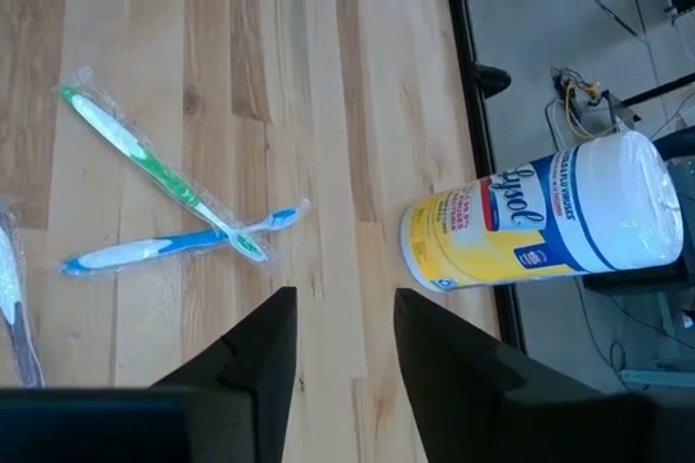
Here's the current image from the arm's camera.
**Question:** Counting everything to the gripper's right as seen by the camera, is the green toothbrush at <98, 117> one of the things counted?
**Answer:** no

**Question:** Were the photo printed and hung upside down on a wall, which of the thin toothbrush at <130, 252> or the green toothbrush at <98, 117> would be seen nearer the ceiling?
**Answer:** the thin toothbrush

